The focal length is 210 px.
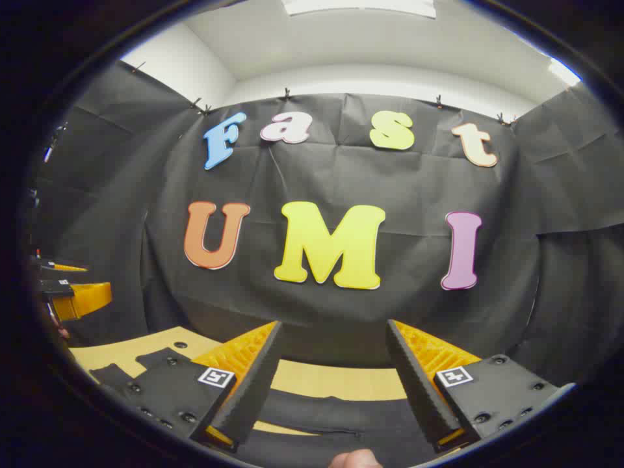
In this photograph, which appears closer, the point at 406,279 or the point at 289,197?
the point at 406,279

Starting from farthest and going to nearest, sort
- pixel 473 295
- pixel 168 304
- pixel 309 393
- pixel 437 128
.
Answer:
pixel 437 128 → pixel 168 304 → pixel 473 295 → pixel 309 393

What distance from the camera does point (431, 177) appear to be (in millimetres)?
652

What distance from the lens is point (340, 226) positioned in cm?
65.3

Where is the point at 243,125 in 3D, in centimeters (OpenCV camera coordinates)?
(-33.4, -57.2, 81.0)

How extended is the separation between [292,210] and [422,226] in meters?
0.438

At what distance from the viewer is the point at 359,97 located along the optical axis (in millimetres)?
806

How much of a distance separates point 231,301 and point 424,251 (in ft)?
2.215

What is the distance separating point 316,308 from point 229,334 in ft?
1.198

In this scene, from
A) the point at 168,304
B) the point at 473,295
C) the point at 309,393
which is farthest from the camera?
the point at 168,304

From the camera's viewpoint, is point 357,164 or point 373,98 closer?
point 357,164

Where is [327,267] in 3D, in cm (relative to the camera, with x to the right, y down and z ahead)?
(4.6, 11.7, 63.2)

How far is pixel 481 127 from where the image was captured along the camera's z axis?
673mm

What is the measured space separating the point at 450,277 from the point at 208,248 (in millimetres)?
845

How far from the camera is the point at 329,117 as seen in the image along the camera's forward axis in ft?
2.578

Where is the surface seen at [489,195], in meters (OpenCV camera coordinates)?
(0.689, -0.181, 0.586)

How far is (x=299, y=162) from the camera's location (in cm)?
72.4

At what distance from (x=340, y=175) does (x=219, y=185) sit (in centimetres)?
46.8

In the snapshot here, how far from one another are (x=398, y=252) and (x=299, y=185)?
415mm

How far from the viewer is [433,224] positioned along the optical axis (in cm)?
60.1

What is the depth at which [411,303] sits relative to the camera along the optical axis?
21.97 inches

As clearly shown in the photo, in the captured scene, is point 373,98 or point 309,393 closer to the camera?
point 309,393

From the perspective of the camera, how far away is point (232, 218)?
0.713 meters
